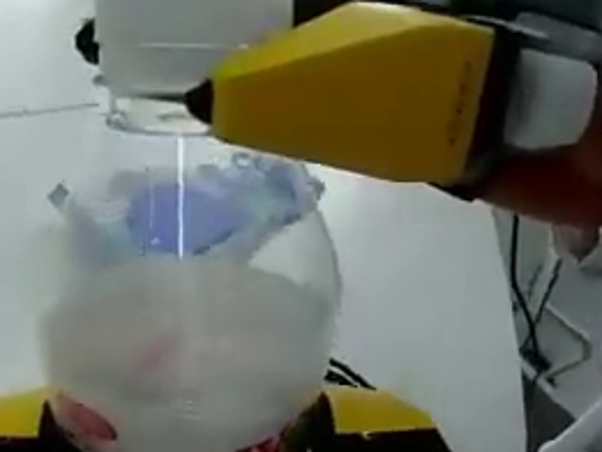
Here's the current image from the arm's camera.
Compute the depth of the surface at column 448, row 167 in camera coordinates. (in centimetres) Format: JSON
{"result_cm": 8.1}

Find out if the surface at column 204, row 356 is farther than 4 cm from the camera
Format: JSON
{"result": true}

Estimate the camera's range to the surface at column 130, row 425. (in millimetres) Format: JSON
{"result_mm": 75}

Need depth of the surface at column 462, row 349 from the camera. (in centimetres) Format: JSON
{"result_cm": 48.1}

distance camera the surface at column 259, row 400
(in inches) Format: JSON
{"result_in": 3.1}

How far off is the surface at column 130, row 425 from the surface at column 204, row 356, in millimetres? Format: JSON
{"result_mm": 19}

